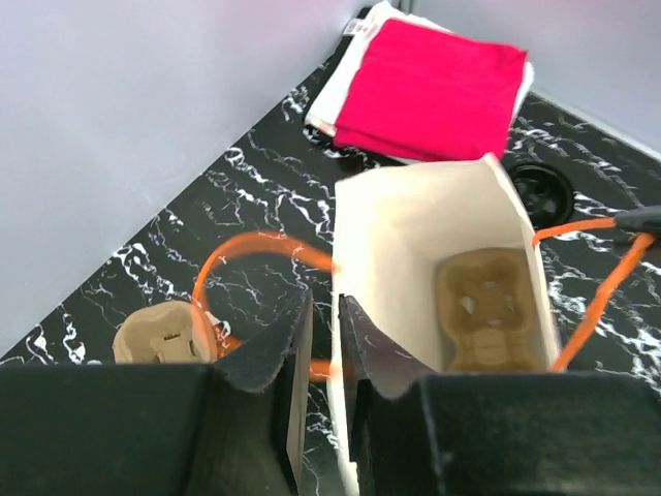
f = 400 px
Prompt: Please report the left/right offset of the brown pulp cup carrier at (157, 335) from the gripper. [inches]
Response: Left: 8.4 inches

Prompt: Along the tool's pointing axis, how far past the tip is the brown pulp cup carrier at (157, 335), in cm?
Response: 15.8 centimetres

